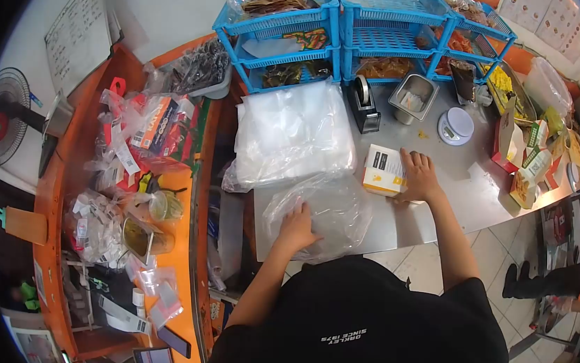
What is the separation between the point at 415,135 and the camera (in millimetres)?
570

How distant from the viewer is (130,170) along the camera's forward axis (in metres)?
0.609

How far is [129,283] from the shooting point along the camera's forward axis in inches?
24.85

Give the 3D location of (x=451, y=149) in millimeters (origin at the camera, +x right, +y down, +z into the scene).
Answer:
(507, -105, 532)

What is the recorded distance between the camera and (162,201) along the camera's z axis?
0.559 m

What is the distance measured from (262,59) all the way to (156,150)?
41.3cm

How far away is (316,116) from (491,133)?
2.167ft

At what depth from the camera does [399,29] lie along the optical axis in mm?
527

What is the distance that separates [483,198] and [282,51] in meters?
0.759

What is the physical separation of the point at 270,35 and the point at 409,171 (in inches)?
24.19

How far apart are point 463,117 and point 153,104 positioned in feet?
3.294

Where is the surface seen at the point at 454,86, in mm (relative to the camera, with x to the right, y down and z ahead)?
(587, -350, 552)

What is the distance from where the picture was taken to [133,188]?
0.691 m

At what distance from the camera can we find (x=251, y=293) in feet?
1.221

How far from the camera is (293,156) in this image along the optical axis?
538 mm

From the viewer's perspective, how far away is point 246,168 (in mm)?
560

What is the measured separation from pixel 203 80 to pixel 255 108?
259 mm

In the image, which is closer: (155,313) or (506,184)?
(506,184)

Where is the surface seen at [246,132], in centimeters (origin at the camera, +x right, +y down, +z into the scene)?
(-12.4, -13.9, 58.8)
